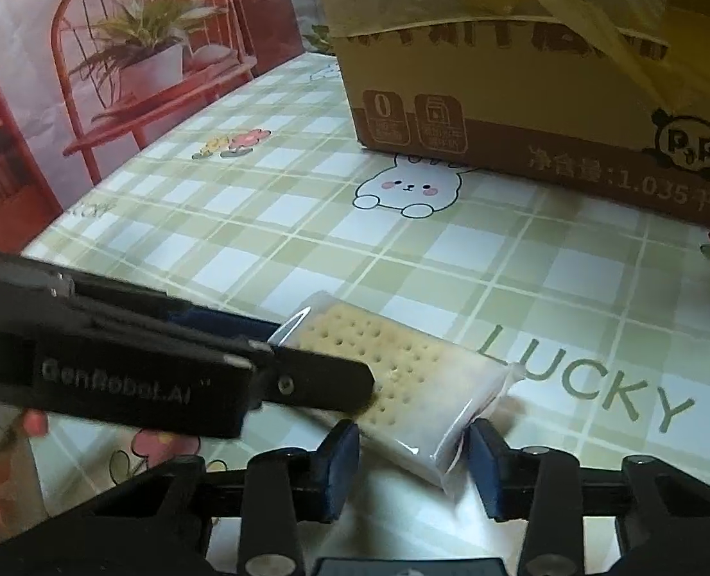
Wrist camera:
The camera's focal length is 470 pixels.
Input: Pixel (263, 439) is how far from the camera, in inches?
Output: Approximately 7.3 inches.
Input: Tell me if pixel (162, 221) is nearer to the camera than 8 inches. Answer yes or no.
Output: No.
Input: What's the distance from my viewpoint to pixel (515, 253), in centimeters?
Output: Approximately 22.8 centimeters.
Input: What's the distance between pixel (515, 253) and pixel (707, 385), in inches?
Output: Approximately 4.5 inches.
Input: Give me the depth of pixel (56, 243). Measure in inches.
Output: Approximately 15.7 inches.
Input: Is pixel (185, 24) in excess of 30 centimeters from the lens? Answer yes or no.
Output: Yes.
